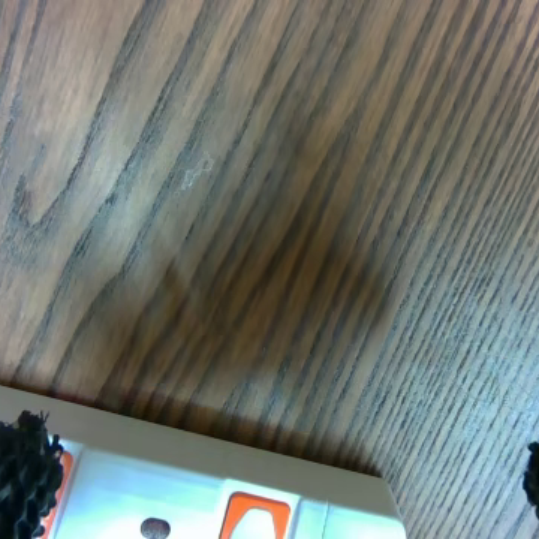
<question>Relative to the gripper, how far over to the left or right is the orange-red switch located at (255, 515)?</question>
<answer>left 0.012 m</answer>
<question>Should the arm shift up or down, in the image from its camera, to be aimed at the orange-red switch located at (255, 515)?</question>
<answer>down</answer>
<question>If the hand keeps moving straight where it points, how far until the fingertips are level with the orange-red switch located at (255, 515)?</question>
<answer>0.011 m</answer>
